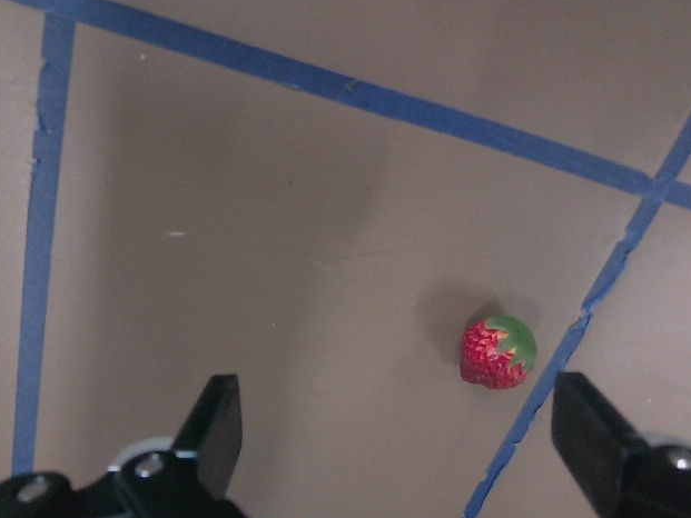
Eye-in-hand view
Estimate the distance between the camera and the spot at pixel [0, 237]. (Unit: cm) It's about 20.6 centimetres away.
From the camera's viewpoint, is the spot at pixel [203, 47] closer in than the spot at pixel [416, 476]? Yes or no? Yes
What's the range from the camera to the spot at pixel [612, 279] (cm)? That's 23.4 centimetres.
What depth would a depth sensor at the camera report for the spot at pixel [257, 205] (cm)? It's 20.7 centimetres away.
Let me know the depth of the spot at pixel [466, 66]. (Unit: cm) Approximately 18.9 centimetres.
depth from camera for the spot at pixel [274, 101]
(Unit: cm) It's roughly 19.0 centimetres from the lens.
